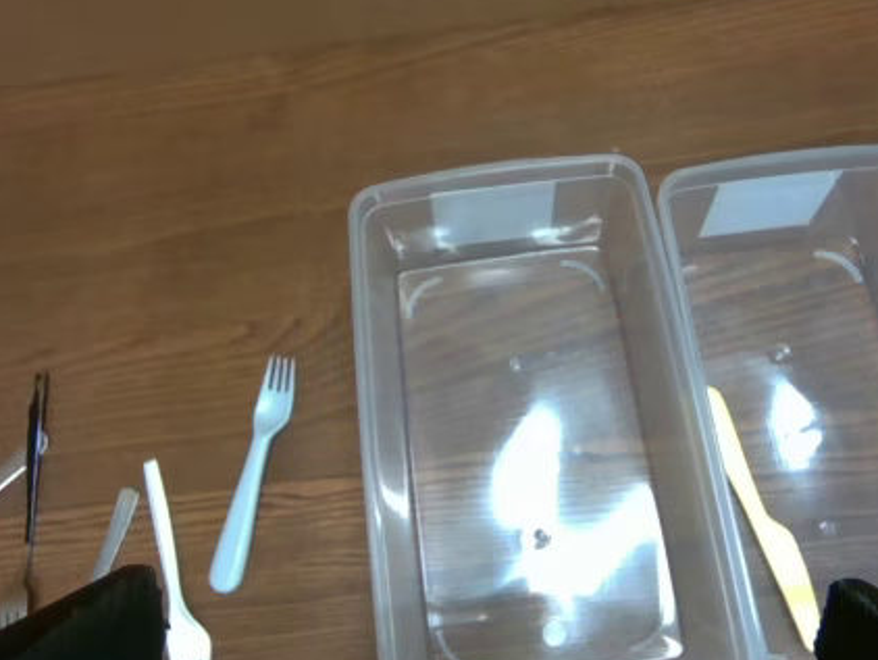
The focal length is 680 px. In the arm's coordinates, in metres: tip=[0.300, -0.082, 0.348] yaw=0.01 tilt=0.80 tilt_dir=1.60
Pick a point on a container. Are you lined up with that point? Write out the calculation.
Container: at (564, 608)
Where the gripper would land if it went straight down: (500, 604)
Gap right in the image ≈ 0.041 m
Gap up in the image ≈ -0.002 m
Image right, in the arm's axes = (cos(yaw), sin(yaw)) = (cos(0.01), sin(0.01)) = (1.000, 0.010)
Image up, in the arm's axes = (-sin(yaw), cos(yaw)) = (-0.010, 1.000)
Move = gap right · image right + gap up · image up = 0.041 · (1.000, 0.010) + (-0.002) · (-0.010, 1.000) = (0.041, -0.002) m
Goal = tip + move = (0.300, -0.082) + (0.041, -0.002) = (0.341, -0.084) m
Length of the move = √(0.041² + (-0.002)²) = 0.041 m
Lined up (within 0.02 m)? 0.041 ≥ 0.02, so no
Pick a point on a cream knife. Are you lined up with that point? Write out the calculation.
Cream knife: at (777, 540)
Where the gripper would land if it went straight down: (500, 604)
Gap right in the image ≈ 0.178 m
Gap up in the image ≈ 0.040 m
Image right, in the arm's axes = (cos(yaw), sin(yaw)) = (cos(0.01), sin(0.01)) = (1.000, 0.010)
Image up, in the arm's axes = (-sin(yaw), cos(yaw)) = (-0.010, 1.000)
Move = gap right · image right + gap up · image up = 0.178 · (1.000, 0.010) + 0.040 · (-0.010, 1.000) = (0.178, 0.042) m
Goal = tip + move = (0.300, -0.082) + (0.178, 0.042) = (0.478, -0.040) m
Length of the move = √(0.178² + 0.042²) = 0.183 m
Lined up (within 0.02 m)? 0.183 ≥ 0.02, so no
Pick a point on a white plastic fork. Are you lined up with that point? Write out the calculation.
White plastic fork: at (273, 409)
Where the gripper would land if it went straight down: (500, 604)
Gap right in the image ≈ -0.161 m
Gap up in the image ≈ 0.128 m
Image right, in the arm's axes = (cos(yaw), sin(yaw)) = (cos(0.01), sin(0.01)) = (1.000, 0.010)
Image up, in the arm's axes = (-sin(yaw), cos(yaw)) = (-0.010, 1.000)
Move = gap right · image right + gap up · image up = -0.161 · (1.000, 0.010) + 0.128 · (-0.010, 1.000) = (-0.162, 0.126) m
Goal = tip + move = (0.300, -0.082) + (-0.162, 0.126) = (0.138, 0.044) m
Length of the move = √((-0.162)² + 0.126²) = 0.205 m
Lined up (within 0.02 m)? 0.205 ≥ 0.02, so no
